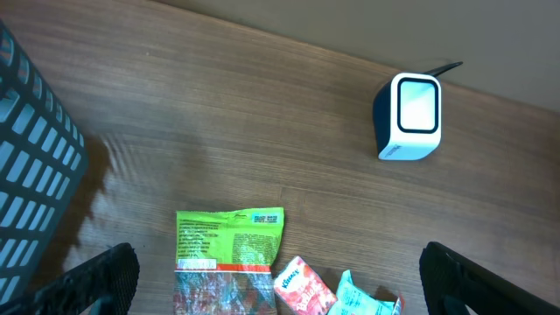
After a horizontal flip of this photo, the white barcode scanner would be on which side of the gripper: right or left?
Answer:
left
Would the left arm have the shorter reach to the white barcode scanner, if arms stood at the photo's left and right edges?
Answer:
no
